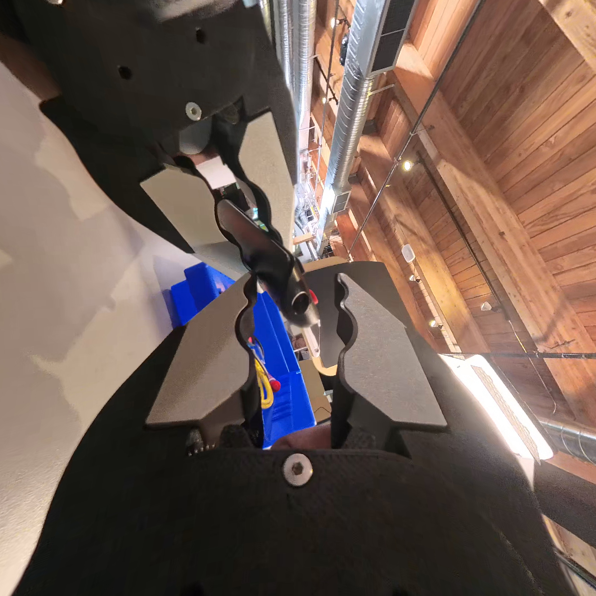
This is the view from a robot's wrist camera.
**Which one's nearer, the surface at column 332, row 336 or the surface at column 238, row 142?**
The surface at column 238, row 142.

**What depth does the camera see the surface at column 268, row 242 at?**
14.4 cm.

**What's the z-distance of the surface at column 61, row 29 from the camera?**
7.4 cm.

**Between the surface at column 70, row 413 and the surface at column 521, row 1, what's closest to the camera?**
The surface at column 70, row 413.

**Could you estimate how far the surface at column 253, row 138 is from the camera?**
12.2 cm.

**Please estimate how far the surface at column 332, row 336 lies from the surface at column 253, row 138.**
62.8 cm.

